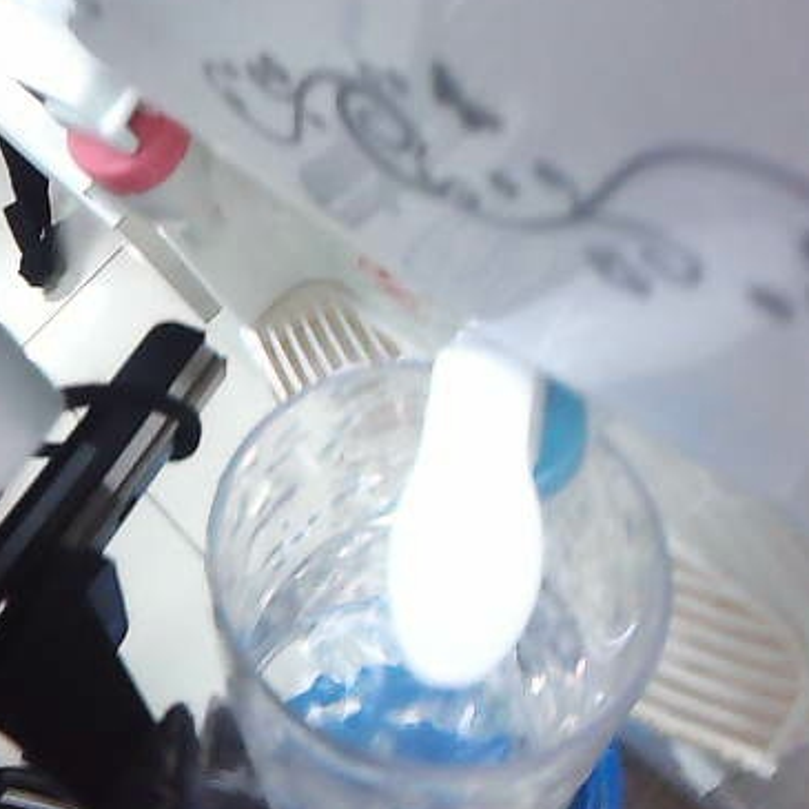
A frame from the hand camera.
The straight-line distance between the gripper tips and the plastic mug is 1.6 inches.
